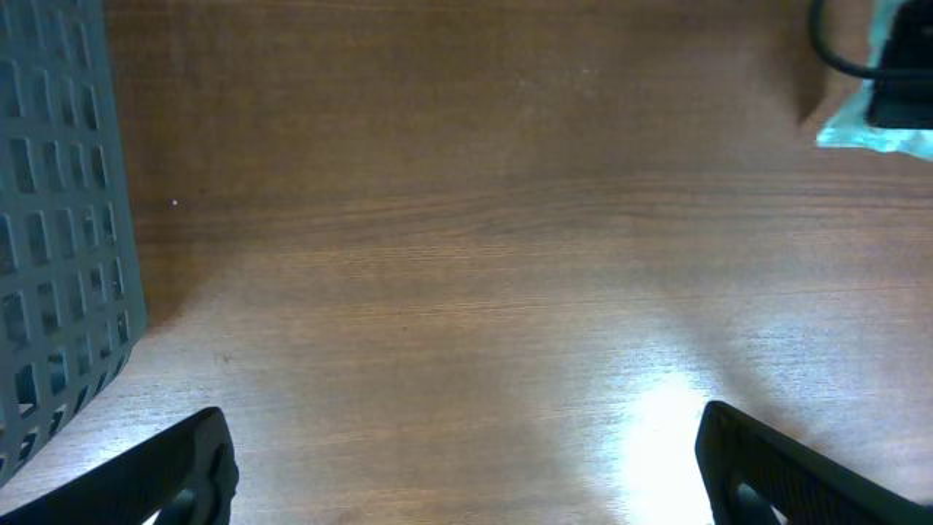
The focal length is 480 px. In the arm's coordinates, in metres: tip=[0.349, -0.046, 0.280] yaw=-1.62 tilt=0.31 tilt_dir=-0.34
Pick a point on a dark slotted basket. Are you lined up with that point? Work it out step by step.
Dark slotted basket: at (60, 219)
Where the gripper would land: (433, 248)
Offset right in the picture ≈ -0.217 m
Offset up in the picture ≈ 0.028 m
Picture right, in the arm's axes = (cos(yaw), sin(yaw)) = (cos(-1.62), sin(-1.62)) = (-0.049, -0.999)
Picture up, in the arm's axes = (-sin(yaw), cos(yaw)) = (0.999, -0.049)
Move = offset right * picture right + offset up * picture up = -0.217 * (-0.049, -0.999) + 0.028 * (0.999, -0.049) = (0.039, 0.215) m
Goal = tip + move = (0.349, -0.046) + (0.039, 0.215) = (0.388, 0.169) m
Length of the move = sqrt(0.039^2 + 0.215^2) = 0.219 m
Lined up (within 0.02 m)? 0.219 >= 0.02, so no
